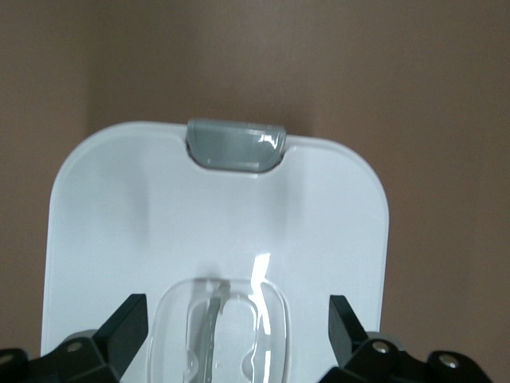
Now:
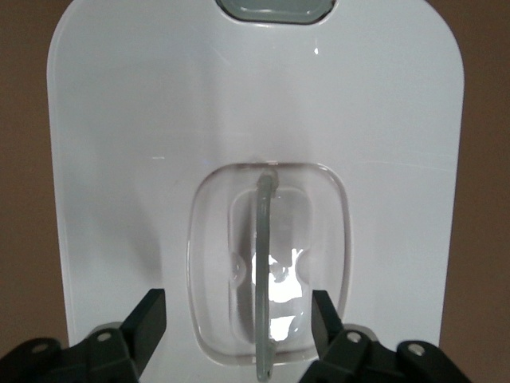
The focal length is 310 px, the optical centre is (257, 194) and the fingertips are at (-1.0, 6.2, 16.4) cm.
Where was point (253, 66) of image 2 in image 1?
[215, 203]
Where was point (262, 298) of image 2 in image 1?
out of view
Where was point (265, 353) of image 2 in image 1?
out of view
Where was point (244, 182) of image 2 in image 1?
[202, 292]
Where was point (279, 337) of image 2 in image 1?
out of view
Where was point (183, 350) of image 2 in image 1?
out of view
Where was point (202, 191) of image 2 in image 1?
[166, 298]
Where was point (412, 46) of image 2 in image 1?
[345, 192]
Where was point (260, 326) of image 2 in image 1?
out of view
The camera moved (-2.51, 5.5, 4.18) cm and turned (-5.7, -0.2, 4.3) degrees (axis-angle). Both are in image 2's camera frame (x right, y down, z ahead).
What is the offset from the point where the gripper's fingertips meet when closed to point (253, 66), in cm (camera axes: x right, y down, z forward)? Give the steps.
In image 1: (215, 203)
Lens distortion: small
Without the rotation = (215, 203) rotated by (5.7, 0.2, -4.3) degrees = (216, 175)
Disparity in y = 175 - 66 = 109 px
Pixels from centre = 175 - 194 = -19 px
Depth = (focal length · move down - pixels from centre · move ahead) / disparity = (310 · 5.5 - (-19) · 4.18) / 109 = (1705 - (-79.42)) / 109 = 1784.42 / 109 = 16.4 cm
Right of the camera = (x - centre x) · depth / focal length = (253 - 257) · 16.4 / 310 = -0.2 cm
Down from the camera = (y - centre y) · depth / focal length = (66 - 194) · 16.4 / 310 = -6.8 cm
From the fingertips = (right, down, depth) - fingertips = (-0.2, -6.8, 16.4) - (-1.0, 6.2, 16.4) = (0.8, -13.0, 0.0) cm
Between the fingers? no
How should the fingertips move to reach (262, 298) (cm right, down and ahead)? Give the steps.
In image 1: out of view, so can't triangulate
Depth ≈ 17.9 cm
Right of the camera = (x - centre x) · depth / focal length = (262 - 257) · 17.9 / 310 = 0.3 cm
Down from the camera = (y - centre y) · depth / focal length = (298 - 194) · 17.9 / 310 = 6.0 cm
From the fingertips = (right, down, depth) - fingertips = (0.3, 6.0, 17.9) - (-1.0, 6.2, 16.4) = (1.3, -0.2, 1.5) cm
Between the fingers? maybe
